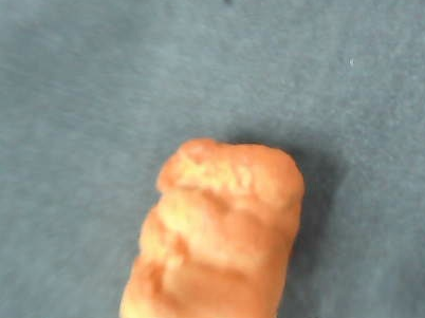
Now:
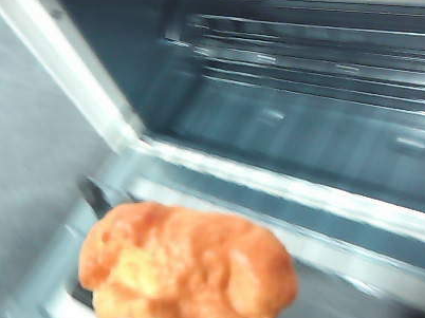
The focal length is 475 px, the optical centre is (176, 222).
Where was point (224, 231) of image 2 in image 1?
moved
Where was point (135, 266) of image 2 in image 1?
moved
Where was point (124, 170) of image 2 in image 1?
out of view
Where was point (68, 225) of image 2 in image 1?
out of view
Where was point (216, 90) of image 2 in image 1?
out of view
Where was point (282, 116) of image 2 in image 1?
out of view
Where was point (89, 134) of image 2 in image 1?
out of view
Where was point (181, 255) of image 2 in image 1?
moved
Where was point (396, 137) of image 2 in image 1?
out of view
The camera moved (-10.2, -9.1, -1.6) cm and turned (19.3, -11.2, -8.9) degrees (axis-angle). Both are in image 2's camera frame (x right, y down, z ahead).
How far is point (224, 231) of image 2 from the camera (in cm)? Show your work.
Same point in image 1: it moved, so can't triangulate
Depth by eye ≈ 10.4 cm
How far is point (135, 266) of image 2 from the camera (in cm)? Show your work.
Same point in image 1: it moved, so can't triangulate
Depth by eye ≈ 10.1 cm
